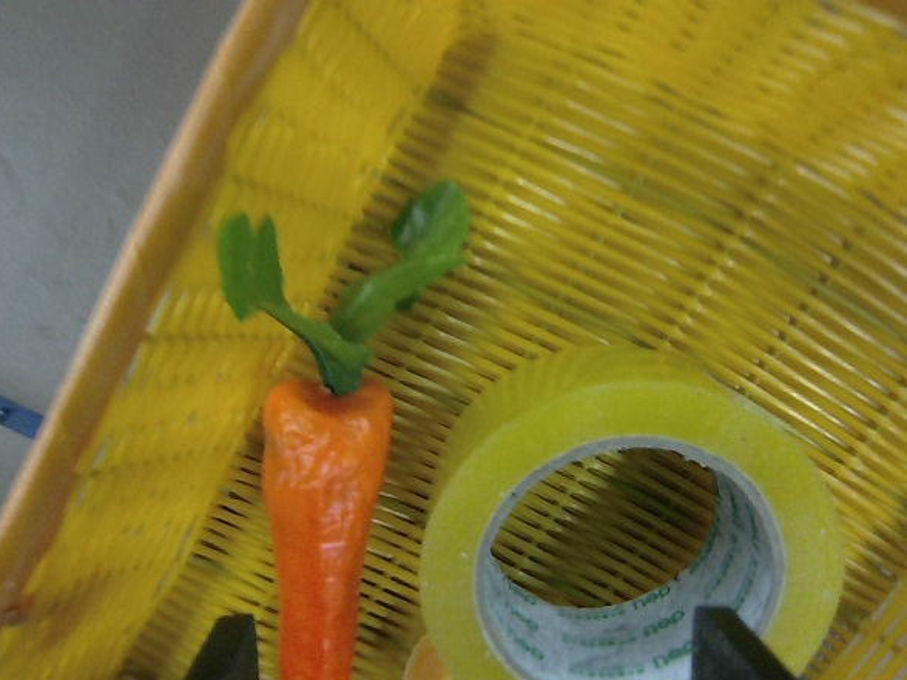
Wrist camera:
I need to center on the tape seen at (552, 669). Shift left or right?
right
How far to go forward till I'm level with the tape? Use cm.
3.9 centimeters
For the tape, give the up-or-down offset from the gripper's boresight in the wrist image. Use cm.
3.0 centimeters down
